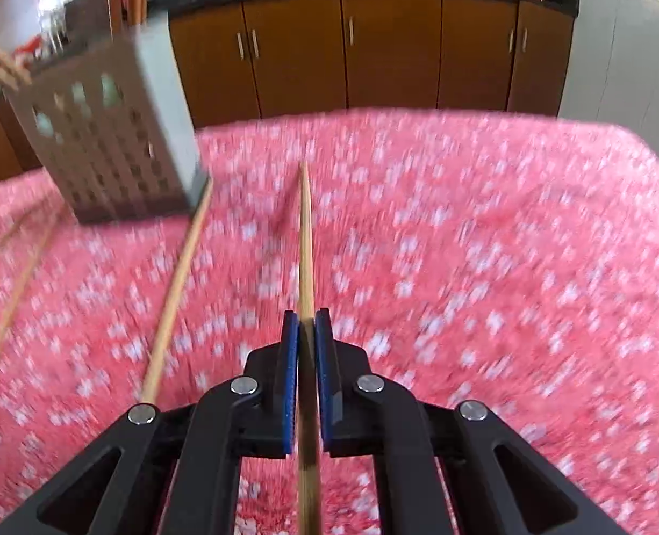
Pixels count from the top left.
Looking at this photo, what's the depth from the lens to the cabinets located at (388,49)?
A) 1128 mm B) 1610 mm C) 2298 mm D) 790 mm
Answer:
A
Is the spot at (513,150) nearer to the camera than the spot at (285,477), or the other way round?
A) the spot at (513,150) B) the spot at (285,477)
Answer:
B
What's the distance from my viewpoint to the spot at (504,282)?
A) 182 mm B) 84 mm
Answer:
A
